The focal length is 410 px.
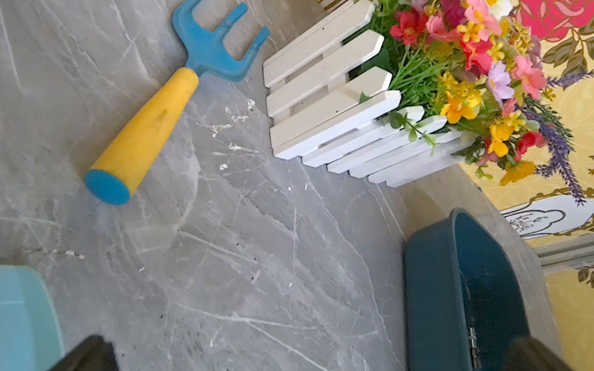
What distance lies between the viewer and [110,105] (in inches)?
9.71

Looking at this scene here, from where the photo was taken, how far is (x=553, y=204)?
797 millimetres

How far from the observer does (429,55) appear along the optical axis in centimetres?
28.7

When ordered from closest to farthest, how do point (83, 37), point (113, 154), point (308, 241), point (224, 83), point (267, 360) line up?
point (113, 154), point (83, 37), point (267, 360), point (224, 83), point (308, 241)

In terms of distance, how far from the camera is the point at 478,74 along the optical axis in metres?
0.29

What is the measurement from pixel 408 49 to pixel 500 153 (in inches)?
4.51

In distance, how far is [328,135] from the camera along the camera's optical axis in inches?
12.60

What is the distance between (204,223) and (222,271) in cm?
3.2

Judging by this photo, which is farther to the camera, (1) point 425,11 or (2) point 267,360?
(2) point 267,360

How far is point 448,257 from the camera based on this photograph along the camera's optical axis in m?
0.40

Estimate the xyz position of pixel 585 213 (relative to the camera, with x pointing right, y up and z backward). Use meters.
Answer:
(0.560, -0.047, -0.802)

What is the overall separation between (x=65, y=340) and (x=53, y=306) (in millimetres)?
15

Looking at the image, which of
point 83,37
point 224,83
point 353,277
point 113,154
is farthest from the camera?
point 353,277

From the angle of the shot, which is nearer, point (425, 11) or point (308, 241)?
point (425, 11)

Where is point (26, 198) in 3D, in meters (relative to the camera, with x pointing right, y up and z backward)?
(-0.131, -0.005, -0.203)

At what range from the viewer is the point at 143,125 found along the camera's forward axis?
0.779 feet

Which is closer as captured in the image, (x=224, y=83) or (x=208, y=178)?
(x=208, y=178)

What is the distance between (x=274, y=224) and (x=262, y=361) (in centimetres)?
8.9

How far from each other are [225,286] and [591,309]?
0.85 metres

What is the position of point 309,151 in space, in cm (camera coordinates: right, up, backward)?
(1.1, 2.8, -34.5)

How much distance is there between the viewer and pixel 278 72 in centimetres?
35.2

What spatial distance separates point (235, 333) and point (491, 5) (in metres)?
0.28

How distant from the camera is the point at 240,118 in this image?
0.33 metres
